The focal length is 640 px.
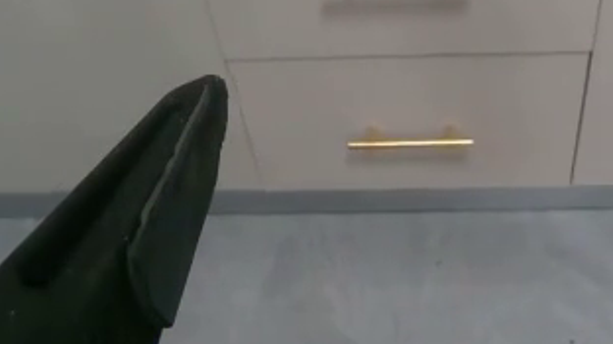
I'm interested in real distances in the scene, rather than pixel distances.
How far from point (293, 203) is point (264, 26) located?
1.087 feet

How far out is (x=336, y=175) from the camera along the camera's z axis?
0.877 metres

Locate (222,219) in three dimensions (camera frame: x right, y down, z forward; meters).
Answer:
(-0.116, 0.067, 0.988)

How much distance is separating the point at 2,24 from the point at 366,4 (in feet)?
1.307

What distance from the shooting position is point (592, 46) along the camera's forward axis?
2.205 ft

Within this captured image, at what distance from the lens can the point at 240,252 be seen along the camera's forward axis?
0.944 meters

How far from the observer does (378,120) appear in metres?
0.795

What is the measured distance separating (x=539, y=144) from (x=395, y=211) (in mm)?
242

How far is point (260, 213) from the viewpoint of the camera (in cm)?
98.3

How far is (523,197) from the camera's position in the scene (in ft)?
2.998

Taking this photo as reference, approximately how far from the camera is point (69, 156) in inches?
35.94

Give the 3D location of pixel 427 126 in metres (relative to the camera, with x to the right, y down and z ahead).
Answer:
(0.151, -0.056, 0.791)

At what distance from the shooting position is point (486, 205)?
3.023 ft

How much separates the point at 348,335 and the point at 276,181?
222 mm

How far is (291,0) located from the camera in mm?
680

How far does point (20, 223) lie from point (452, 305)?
657mm

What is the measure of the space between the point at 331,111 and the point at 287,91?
0.058m

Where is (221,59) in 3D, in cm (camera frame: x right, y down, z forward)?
(-9.3, -12.7, 74.8)
